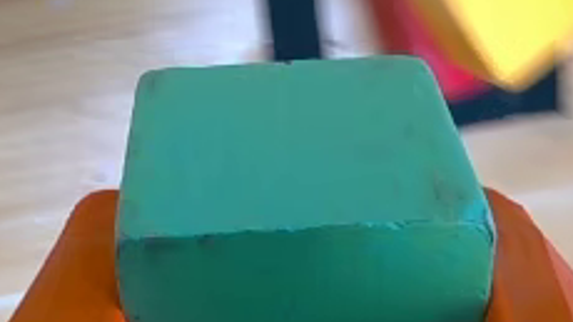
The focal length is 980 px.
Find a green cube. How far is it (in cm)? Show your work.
Position in the image: (302, 248)
Opposite edges: (120, 279), (493, 258)
Span in the image = sqrt((493 - 120)**2 + (279 - 258)**2) = 374 px
Physical span ~ 4.3 cm
Distance from the camera = focal length * physical span / span in the image = 980 * 4.3 / 374 = 11.3 cm
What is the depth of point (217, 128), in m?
0.127
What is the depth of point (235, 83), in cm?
13.5
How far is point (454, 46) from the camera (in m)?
0.263
